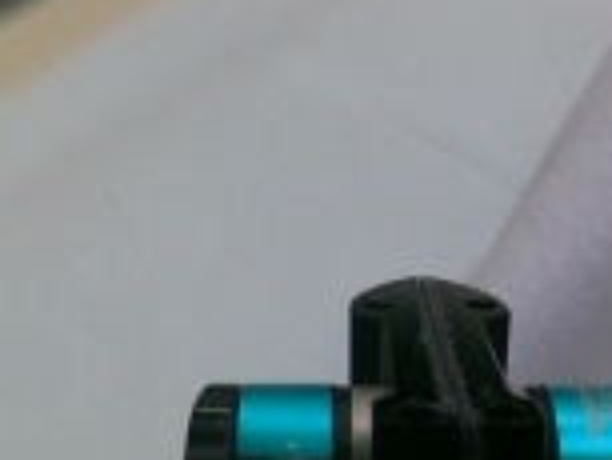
closer to camera: the point at (398, 430) or the point at (278, 130)? Answer: The point at (398, 430).
Q: distance between the point at (478, 226) and the point at (510, 134)? Answer: 5.3 centimetres.
Could you figure out which of the point at (478, 226) and the point at (502, 54) is farther away? Answer: The point at (502, 54).
What's the depth of the point at (110, 234) in this frame? Answer: 32.7 centimetres.
Is the distance from the camera to the point at (510, 134) smaller than the distance from the camera to the point at (50, 350)? Answer: Nope.
Measure the straight-line distance from the point at (50, 350) to the point at (278, 130). Answer: 13.0 centimetres.
